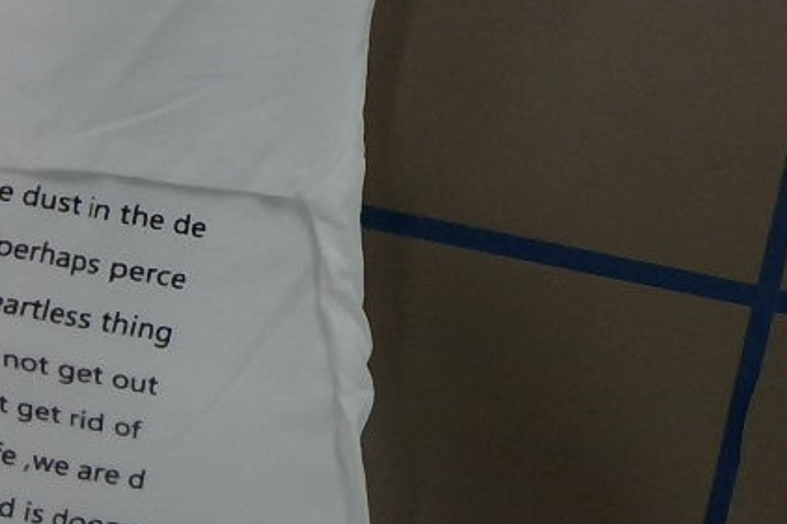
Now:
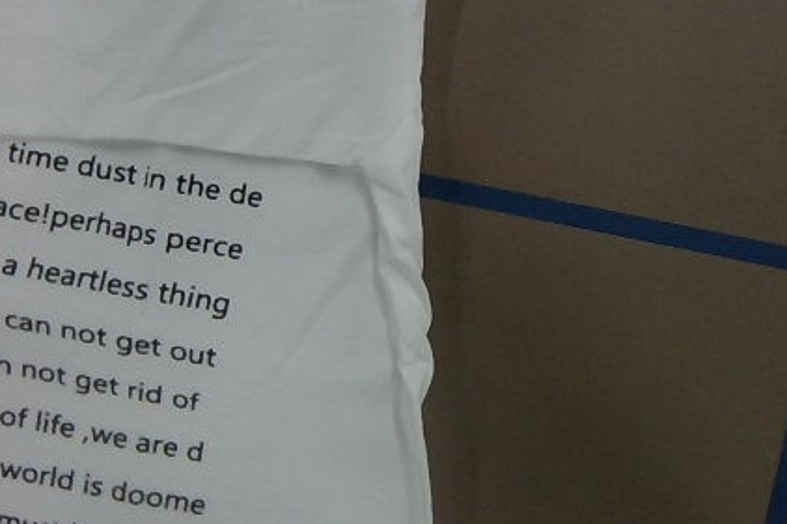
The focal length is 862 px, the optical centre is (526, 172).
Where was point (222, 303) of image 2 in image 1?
[165, 332]
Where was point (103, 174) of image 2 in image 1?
[48, 204]
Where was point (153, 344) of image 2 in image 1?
[95, 372]
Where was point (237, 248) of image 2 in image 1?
[181, 278]
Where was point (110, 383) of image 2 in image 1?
[52, 411]
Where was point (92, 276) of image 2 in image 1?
[35, 306]
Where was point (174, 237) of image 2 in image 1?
[118, 267]
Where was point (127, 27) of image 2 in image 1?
[73, 59]
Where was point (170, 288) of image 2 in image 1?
[113, 317]
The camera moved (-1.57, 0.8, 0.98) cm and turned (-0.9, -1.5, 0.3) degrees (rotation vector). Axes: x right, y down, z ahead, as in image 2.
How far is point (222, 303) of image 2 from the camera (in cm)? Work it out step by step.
Same point in image 1: (165, 332)
Lens distortion: small
Without the rotation = (165, 332) rotated by (0.9, 1.5, -0.3) degrees = (193, 318)
Parallax in x = 193 - 222 = -29 px
Pixels from centre = 193 - 526 = -333 px
Depth = (focal length * move right - pixels from centre * move ahead) / parallax = (862 * (-1.57) - (-333) * 0.98) / (-29) = (-1353.34 - (-326.34)) / (-29) = -1027 / (-29) = 35.4 cm
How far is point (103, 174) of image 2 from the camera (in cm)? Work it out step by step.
Same point in image 1: (48, 204)
Lens distortion: small
Without the rotation = (48, 204) rotated by (0.9, 1.5, -0.3) degrees = (77, 193)
Parallax in x = 77 - 103 = -26 px
Pixels from centre = 77 - 526 = -449 px
Depth = (focal length * move right - pixels from centre * move ahead) / parallax = (862 * (-1.57) - (-449) * 0.98) / (-26) = (-1353.34 - (-440.02)) / (-26) = -913.32 / (-26) = 35.1 cm
